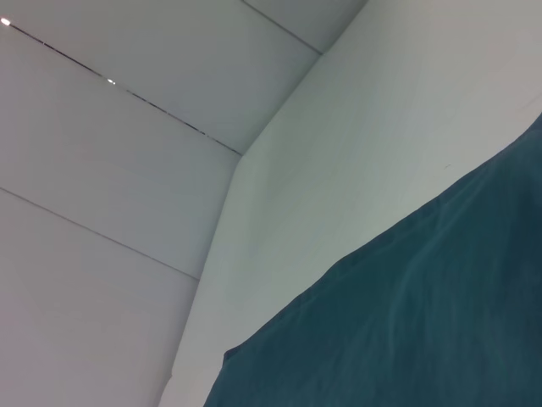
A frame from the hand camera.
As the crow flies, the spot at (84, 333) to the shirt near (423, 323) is 0.753m.
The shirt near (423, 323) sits 0.373m from the camera.
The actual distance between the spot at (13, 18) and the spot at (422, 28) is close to 0.927m.
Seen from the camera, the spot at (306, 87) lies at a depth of 1.078m.
